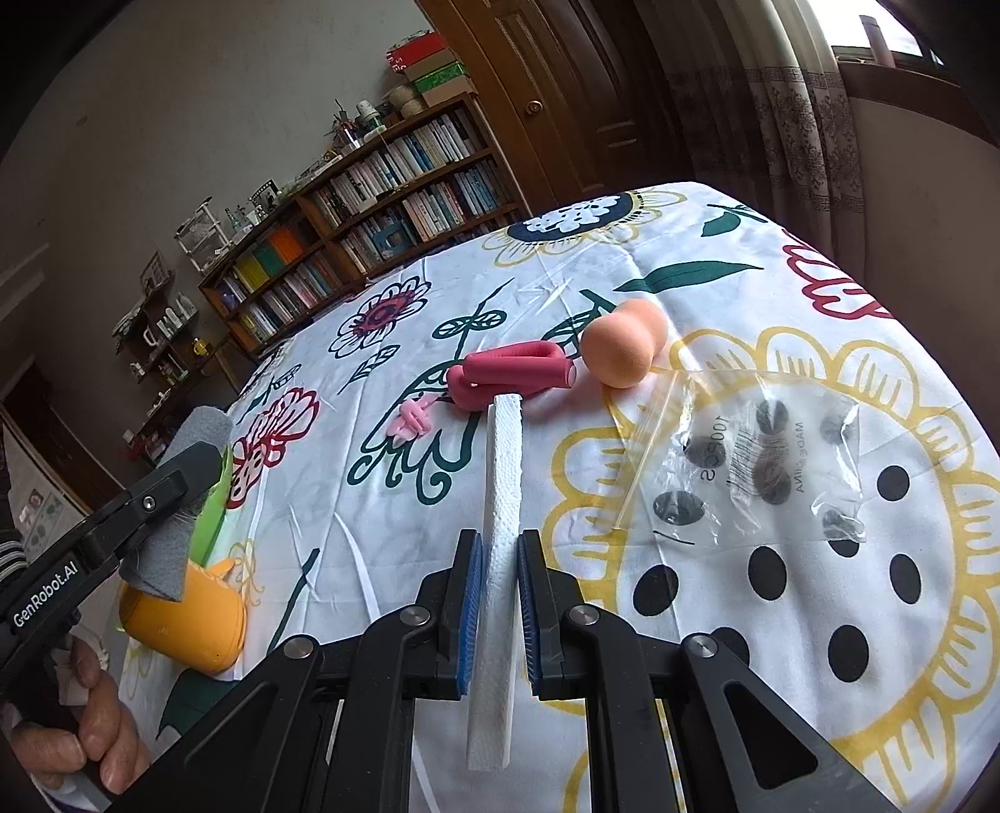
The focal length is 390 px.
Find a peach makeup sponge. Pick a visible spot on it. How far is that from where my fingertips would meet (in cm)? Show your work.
Where the fingertips would meet: at (506, 546), depth ~ 12.9 cm
Peach makeup sponge: at (618, 349), depth ~ 17.7 cm
Ahead = object depth - fingertip depth = 17.7 - 12.9 = 4.8 cm
Right of the fingertips ~ 5.5 cm
Down from the fingertips ~ -8.0 cm
Straight-line distance = sqrt(ahead**2 + right**2 + down**2) = sqrt(4.8**2 + 5.5**2 + (-8.0)**2) = 10.8 cm
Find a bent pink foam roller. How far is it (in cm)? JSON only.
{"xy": [506, 371], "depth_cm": 20.8}
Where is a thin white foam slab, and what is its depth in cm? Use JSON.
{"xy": [503, 488], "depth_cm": 13.0}
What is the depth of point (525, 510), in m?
0.17
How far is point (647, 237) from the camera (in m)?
0.30
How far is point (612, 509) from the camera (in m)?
0.15
